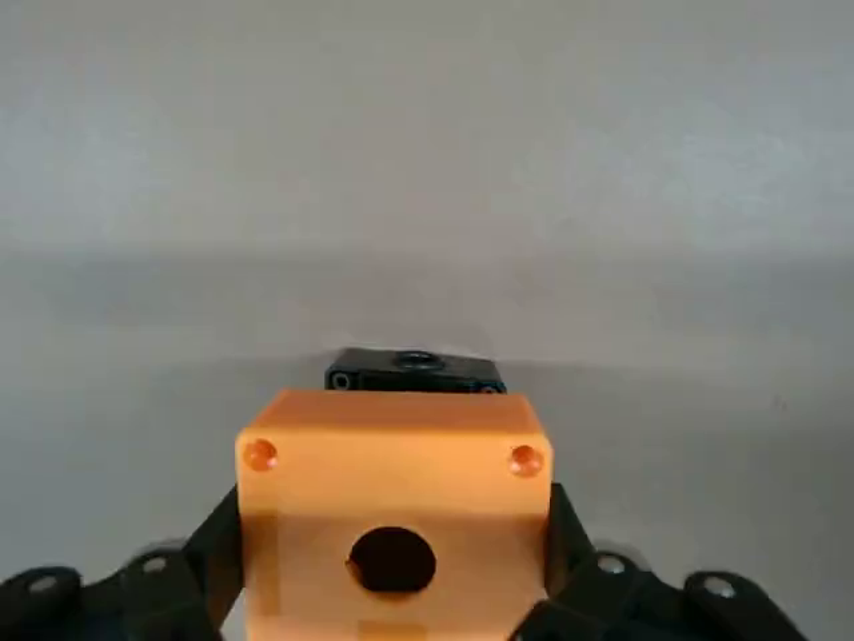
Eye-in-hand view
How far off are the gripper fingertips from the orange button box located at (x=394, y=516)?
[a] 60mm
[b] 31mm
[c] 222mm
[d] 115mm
b
